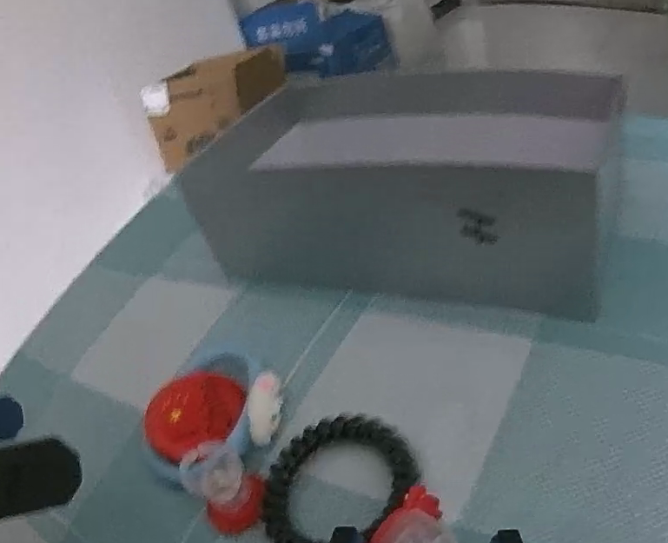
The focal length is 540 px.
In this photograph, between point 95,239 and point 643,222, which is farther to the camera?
point 95,239

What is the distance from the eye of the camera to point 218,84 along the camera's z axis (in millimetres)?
972

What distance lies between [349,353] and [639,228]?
0.454 feet

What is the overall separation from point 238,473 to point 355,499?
3.9 cm

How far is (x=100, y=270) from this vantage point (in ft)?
1.092

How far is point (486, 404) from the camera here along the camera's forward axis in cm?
16.5

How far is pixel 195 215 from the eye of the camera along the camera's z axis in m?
0.248

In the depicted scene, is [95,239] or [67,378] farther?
[95,239]

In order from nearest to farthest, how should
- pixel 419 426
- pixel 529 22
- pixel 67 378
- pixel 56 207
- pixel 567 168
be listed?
1. pixel 567 168
2. pixel 419 426
3. pixel 67 378
4. pixel 56 207
5. pixel 529 22

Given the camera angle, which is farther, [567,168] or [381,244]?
[381,244]

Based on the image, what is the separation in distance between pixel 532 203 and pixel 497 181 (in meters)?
0.013

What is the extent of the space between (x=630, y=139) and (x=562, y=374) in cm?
18.2

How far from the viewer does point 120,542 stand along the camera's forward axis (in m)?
0.168

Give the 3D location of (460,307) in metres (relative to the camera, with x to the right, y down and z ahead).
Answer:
(0.049, 0.014, 0.204)

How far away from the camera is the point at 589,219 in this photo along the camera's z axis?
15.3 centimetres

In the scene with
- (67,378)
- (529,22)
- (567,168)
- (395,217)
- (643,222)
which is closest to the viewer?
(567,168)

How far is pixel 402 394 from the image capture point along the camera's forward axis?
180 millimetres

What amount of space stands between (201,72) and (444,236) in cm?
112.1

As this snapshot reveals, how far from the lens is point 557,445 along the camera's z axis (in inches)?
5.71

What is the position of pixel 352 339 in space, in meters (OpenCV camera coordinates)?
(0.007, 0.026, 0.209)

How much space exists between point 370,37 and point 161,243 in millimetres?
1155

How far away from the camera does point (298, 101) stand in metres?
0.295

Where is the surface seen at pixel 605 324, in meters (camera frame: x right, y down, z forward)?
(0.096, 0.016, 0.175)
